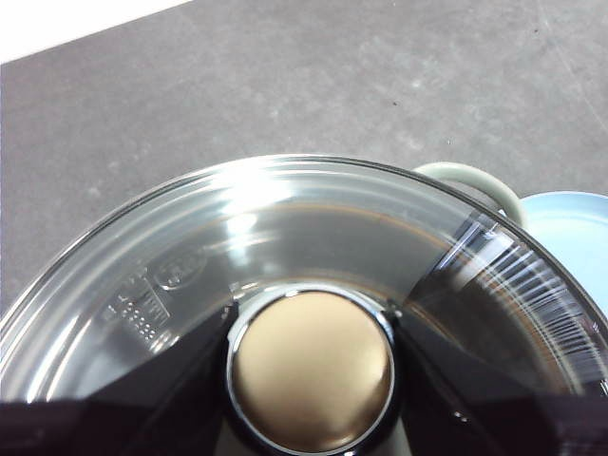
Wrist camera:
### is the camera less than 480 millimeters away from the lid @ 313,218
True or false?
True

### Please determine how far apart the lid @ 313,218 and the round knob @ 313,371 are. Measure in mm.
115

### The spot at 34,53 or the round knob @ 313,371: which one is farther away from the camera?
spot at 34,53

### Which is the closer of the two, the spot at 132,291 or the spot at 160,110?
spot at 132,291

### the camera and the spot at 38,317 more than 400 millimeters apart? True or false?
False

